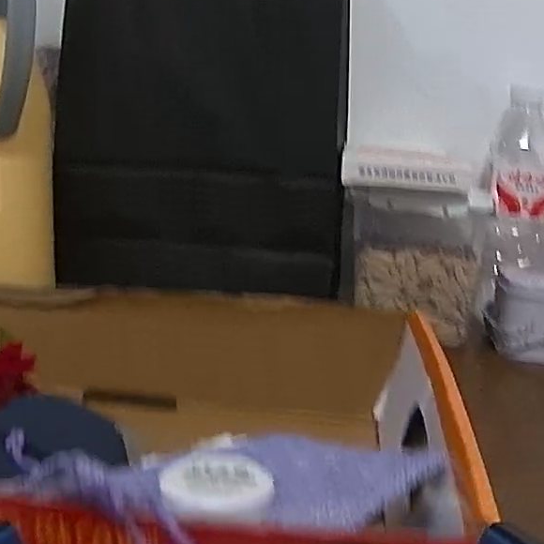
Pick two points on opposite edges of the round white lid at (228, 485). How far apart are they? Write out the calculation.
True span ~ 4.1 cm
Endpoints: (158, 482), (274, 487)
Span in pixels = sqrt((274 - 158)**2 + (487 - 482)**2) = 116 px
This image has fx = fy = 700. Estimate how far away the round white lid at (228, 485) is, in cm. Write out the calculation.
Distance from the camera = focal length * true span / span in pixels = 700 * 4.1 / 116 = 24.7 cm
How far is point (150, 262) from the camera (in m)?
0.597
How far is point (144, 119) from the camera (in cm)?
56.8
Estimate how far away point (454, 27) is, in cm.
58.8
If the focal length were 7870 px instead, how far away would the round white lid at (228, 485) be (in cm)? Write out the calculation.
Distance from the camera = focal length * true span / span in pixels = 7870 * 4.1 / 116 = 278.2 cm
